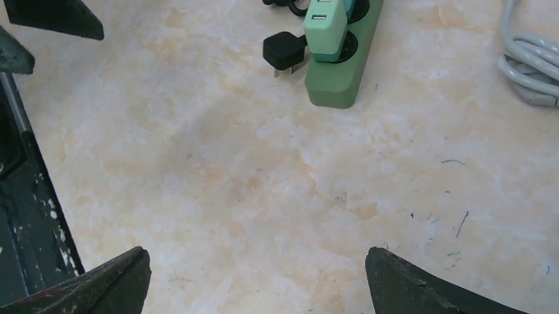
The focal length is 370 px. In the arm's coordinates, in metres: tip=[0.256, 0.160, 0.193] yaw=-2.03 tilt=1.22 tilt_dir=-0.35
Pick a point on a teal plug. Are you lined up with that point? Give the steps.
Teal plug: at (325, 20)
Where the gripper would land, going straight down: (321, 296)
Gap right in the picture: about 0.024 m
Gap up in the picture: about 0.213 m
Picture right, in the arm's axes = (cos(yaw), sin(yaw)) = (cos(-2.03), sin(-2.03)) = (-0.443, -0.896)
Picture up, in the arm's axes = (-sin(yaw), cos(yaw)) = (0.896, -0.443)
Move = gap right * picture right + gap up * picture up = 0.024 * (-0.443, -0.896) + 0.213 * (0.896, -0.443) = (0.180, -0.116) m
Goal = tip + move = (0.256, 0.160) + (0.180, -0.116) = (0.436, 0.044) m
Distance to move = sqrt(0.180^2 + (-0.116)^2) = 0.214 m
Lined up (within 0.02 m)? 0.214 >= 0.02, so no
